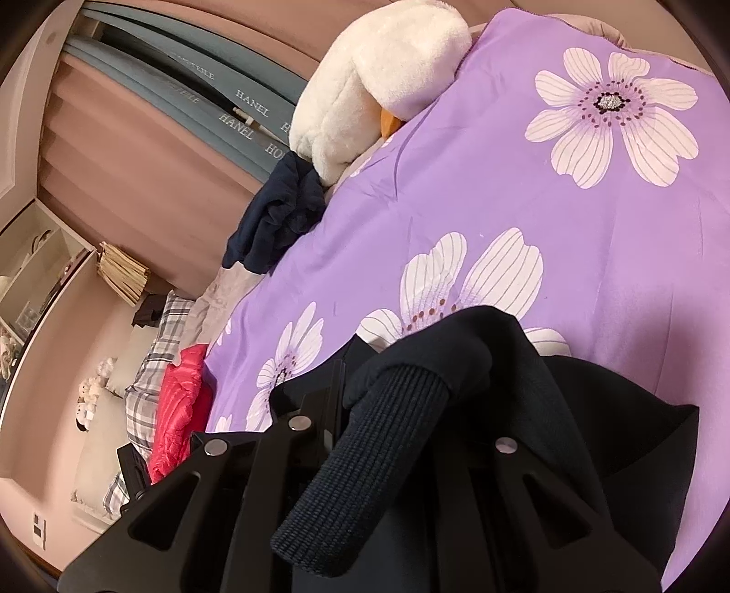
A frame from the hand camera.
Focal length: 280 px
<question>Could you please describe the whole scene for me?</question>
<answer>This is a tilted view of a bedroom, with a purple floral sheet spread over a bed and dark clothing lying on it by the gripper. A white plush item and a dark bundled cloth rest along the far edge of the bed. Beyond them are a pinkish wall, some shelving, plaid fabric and a shiny red item.</answer>
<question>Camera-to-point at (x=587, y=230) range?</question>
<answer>The point at (x=587, y=230) sits about 5.8 inches away.</answer>
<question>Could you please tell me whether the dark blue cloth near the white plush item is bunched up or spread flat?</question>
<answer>It is bunched up.</answer>
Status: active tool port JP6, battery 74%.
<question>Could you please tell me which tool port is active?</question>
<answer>Tool port JP6.</answer>
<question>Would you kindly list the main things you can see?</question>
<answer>I can see a purple floral sheet, dark clothing, a white plush item, a dark bundled cloth, a shiny red item, plaid fabric, shelves and a black gripper.</answer>
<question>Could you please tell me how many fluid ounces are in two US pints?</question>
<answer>32 US fluid ounces.</answer>
